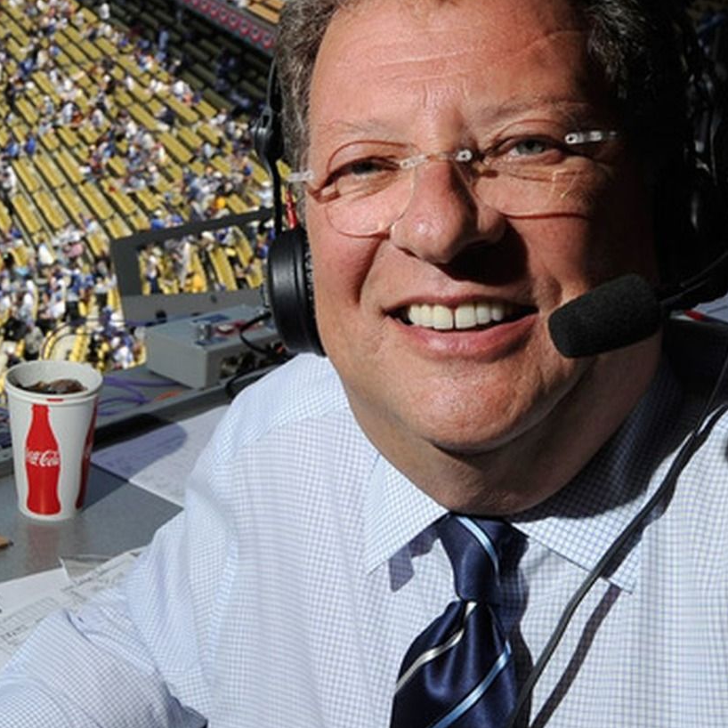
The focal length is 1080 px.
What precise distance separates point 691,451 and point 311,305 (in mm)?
273

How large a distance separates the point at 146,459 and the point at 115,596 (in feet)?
1.38

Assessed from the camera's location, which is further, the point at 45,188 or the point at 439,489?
the point at 45,188

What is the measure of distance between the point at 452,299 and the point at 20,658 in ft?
1.49

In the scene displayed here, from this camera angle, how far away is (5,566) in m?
1.03

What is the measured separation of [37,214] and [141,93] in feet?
4.52

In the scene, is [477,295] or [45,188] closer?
[477,295]

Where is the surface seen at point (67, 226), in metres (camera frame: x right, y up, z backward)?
(-1.78, 0.83, -6.75)

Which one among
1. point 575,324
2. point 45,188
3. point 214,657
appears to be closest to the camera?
point 575,324

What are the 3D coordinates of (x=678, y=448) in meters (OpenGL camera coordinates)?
(0.18, -0.05, -0.61)

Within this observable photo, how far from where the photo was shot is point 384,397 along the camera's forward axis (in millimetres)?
593

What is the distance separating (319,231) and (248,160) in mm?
6393

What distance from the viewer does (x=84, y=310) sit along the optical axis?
19.7 ft

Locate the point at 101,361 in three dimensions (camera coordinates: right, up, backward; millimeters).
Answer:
(-645, 4, -2747)

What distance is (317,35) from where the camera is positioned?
65 cm

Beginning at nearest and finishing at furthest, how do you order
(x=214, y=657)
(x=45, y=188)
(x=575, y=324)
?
1. (x=575, y=324)
2. (x=214, y=657)
3. (x=45, y=188)

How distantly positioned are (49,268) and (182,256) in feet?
11.2

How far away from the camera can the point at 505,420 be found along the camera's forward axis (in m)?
0.55

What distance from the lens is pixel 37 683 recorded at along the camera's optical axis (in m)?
0.77

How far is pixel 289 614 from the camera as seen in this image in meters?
0.72

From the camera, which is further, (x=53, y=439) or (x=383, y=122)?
(x=53, y=439)

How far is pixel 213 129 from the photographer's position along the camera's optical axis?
24.3ft

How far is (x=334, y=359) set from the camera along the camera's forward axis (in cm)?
63
